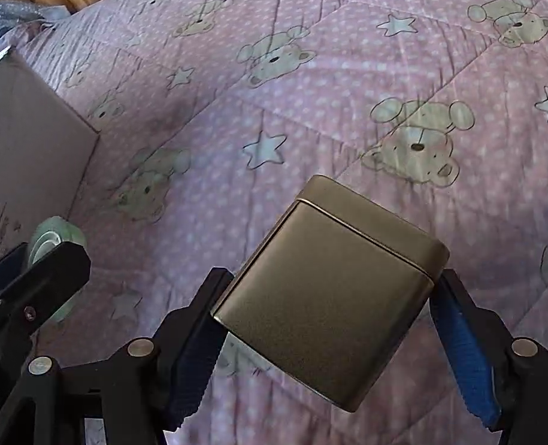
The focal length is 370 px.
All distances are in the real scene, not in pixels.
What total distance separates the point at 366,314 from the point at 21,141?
0.856 feet

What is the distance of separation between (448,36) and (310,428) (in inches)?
9.68

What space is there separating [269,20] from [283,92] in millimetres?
91

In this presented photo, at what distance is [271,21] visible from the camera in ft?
0.894

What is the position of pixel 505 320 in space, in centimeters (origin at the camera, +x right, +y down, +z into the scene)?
(9.8, 4.6, 13.3)

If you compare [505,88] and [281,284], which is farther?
[505,88]

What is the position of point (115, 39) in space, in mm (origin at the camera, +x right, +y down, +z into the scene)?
(-201, -211, 377)

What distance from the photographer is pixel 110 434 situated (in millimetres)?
57

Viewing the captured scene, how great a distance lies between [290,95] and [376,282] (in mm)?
172

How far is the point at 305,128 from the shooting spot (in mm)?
213

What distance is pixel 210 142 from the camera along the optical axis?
24.0cm

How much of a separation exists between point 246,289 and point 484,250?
0.116 m

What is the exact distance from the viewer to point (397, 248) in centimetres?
9.0

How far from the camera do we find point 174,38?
32.3 cm

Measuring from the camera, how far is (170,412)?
7.0 cm

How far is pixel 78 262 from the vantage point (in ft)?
0.435

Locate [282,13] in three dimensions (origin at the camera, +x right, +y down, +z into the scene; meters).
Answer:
(0.002, -0.173, 0.272)

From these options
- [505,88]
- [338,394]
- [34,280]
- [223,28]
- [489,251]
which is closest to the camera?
[338,394]

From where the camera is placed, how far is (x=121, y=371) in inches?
2.96

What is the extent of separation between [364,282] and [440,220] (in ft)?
0.308

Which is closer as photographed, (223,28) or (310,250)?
(310,250)

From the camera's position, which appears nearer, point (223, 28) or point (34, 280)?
point (34, 280)

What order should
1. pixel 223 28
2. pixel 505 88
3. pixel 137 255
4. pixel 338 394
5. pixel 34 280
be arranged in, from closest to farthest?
pixel 338 394
pixel 34 280
pixel 505 88
pixel 137 255
pixel 223 28
